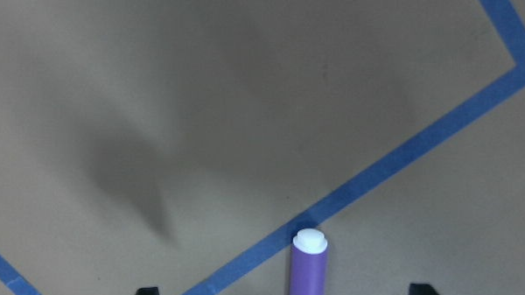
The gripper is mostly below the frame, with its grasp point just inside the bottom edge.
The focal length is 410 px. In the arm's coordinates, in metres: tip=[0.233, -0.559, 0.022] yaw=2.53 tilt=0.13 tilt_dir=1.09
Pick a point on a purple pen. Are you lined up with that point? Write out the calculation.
Purple pen: pixel (309, 260)
Going straight down, the gripper lands at: (276, 257)
Error right in the image ≈ 0.014 m
Error up in the image ≈ 0.005 m
Image right, in the arm's axes = (cos(yaw), sin(yaw)) = (cos(2.53), sin(2.53)) = (-0.819, 0.574)
Image up, in the arm's axes = (-sin(yaw), cos(yaw)) = (-0.574, -0.819)
Move = error right * image right + error up * image up = 0.014 * (-0.819, 0.574) + 0.005 * (-0.574, -0.819) = (-0.014, 0.004) m
Target = tip + move = (0.233, -0.559) + (-0.014, 0.004) = (0.219, -0.555) m
Distance to move = sqrt((-0.014)^2 + 0.004^2) = 0.015 m
Lined up (within 0.02 m)? 0.015 < 0.02, so yes
